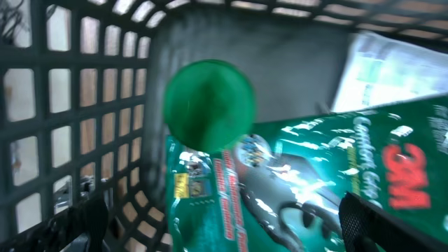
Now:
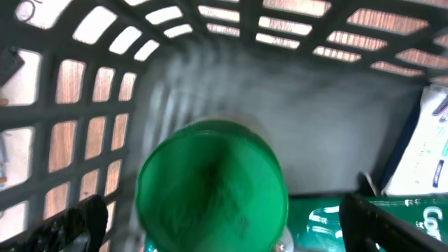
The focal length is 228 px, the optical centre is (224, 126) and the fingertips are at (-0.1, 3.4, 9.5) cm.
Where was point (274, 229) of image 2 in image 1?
[248, 121]
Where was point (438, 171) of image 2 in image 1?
[366, 93]
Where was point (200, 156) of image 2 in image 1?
[200, 79]
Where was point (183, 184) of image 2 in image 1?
[191, 98]
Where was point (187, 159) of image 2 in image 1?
[193, 81]
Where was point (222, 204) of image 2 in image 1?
[215, 107]
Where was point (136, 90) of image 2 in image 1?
[150, 51]
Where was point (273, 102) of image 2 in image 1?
[251, 54]
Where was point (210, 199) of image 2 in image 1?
[208, 105]
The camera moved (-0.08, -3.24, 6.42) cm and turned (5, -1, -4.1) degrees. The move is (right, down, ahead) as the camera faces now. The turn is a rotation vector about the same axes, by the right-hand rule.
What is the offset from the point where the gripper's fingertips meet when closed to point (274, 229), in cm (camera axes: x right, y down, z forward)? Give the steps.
Same point in image 1: (248, 121)
Lens distortion: small
Corrected for the turn = (248, 121) rotated by (-5, 1, 4.1) degrees = (252, 143)
Shift in y = 143 - 229 = -86 px
Pixels from centre = 143 - 126 = 17 px
Depth = (focal length * move down - pixels from centre * move ahead) / shift = (228 * (-3.24) - 17 * 6.42) / (-86) = (-738.72 - 109.14) / (-86) = -847.86 / (-86) = 9.9 cm
Right of the camera = (x - centre x) * depth / focal length = (274 - 224) * 9.9 / 228 = 2.2 cm
Down from the camera = (y - centre y) * depth / focal length = (229 - 126) * 9.9 / 228 = 4.5 cm
Offset = (right, down, depth) - fingertips = (2.2, 4.5, 9.9) - (-0.1, 3.4, 9.5) = (2.3, 1.1, 0.4) cm
Between the fingers? maybe
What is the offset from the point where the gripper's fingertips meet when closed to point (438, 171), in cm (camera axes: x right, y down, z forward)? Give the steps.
Same point in image 1: (366, 93)
Lens distortion: small
Corrected for the turn = (366, 93) rotated by (-5, 1, 4.1) degrees = (372, 123)
Shift in x = 372 - 438 = -66 px
Pixels from centre = 372 - 224 = 148 px
Depth = (focal length * move right - pixels from centre * move ahead) / shift = (228 * (-0.08) - 148 * 6.42) / (-66) = (-18.24 - 950.16) / (-66) = -968.4 / (-66) = 14.7 cm
Right of the camera ~ 14.0 cm
Down from the camera ~ 3.0 cm
Offset = (right, down, depth) - fingertips = (14.0, 3.0, 14.7) - (-0.1, 3.4, 9.5) = (14.1, -0.4, 5.2) cm
Between the fingers? no
